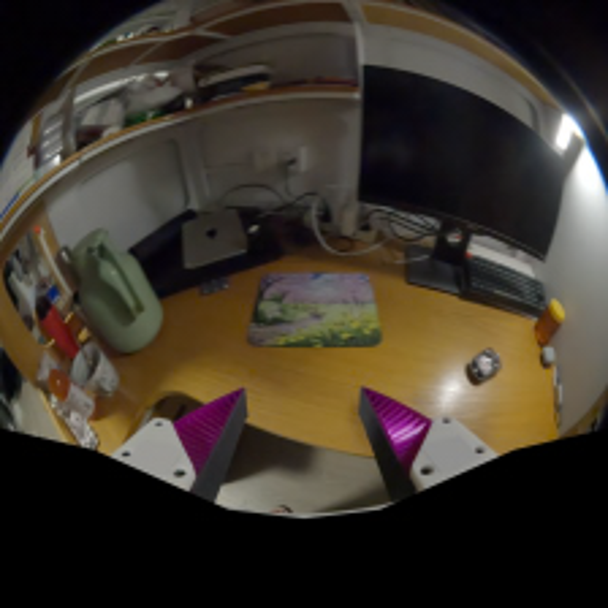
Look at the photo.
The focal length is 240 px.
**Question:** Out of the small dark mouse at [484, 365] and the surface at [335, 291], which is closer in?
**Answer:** the small dark mouse at [484, 365]

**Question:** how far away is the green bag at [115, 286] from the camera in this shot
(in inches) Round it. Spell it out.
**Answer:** twelve inches

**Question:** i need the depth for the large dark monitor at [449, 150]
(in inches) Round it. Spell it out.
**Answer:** thirteen inches

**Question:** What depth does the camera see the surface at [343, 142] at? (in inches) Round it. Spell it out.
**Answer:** twenty-four inches

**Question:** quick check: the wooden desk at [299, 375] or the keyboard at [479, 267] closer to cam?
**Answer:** the wooden desk

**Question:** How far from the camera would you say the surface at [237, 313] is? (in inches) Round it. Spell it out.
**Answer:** twenty inches

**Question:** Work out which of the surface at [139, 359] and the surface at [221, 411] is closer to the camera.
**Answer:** the surface at [221, 411]

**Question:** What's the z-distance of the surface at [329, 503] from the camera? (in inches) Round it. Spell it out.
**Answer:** thirty-one inches

